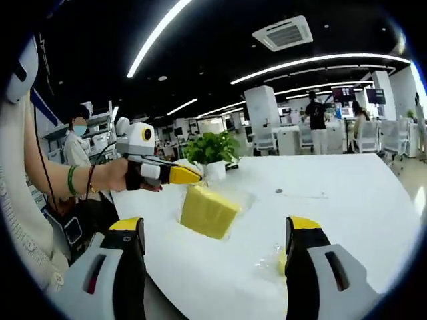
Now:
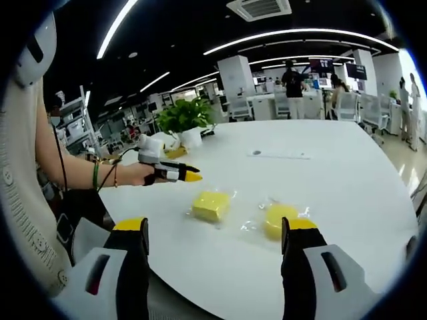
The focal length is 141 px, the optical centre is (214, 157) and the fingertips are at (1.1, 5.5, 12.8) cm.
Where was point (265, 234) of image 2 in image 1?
[277, 272]
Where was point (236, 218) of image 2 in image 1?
[252, 254]
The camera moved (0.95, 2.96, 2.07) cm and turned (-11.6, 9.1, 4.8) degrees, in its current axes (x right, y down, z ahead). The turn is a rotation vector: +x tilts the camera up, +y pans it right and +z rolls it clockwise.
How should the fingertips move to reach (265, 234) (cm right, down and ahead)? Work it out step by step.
In image 1: (277, 272)
Lens distortion: too large to triangulate
Depth ≈ 27.1 cm
Right of the camera ≈ 11.5 cm
Down from the camera ≈ 17.4 cm
From the fingertips = (right, down, depth) − fingertips = (11.5, 17.4, 27.1) − (1.1, 5.5, 12.8) = (10.4, 11.9, 14.3) cm
Would closing now pinch that exact spot? no
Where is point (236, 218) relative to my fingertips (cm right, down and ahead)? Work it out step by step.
In image 1: (252, 254)
Lens distortion: too large to triangulate
Depth ≈ 34.1 cm
Right of the camera ≈ 5.7 cm
Down from the camera ≈ 15.8 cm
From the fingertips = (right, down, depth) − fingertips = (5.7, 15.8, 34.1) − (1.1, 5.5, 12.8) = (4.6, 10.3, 21.3) cm
Would closing now pinch that exact spot? no
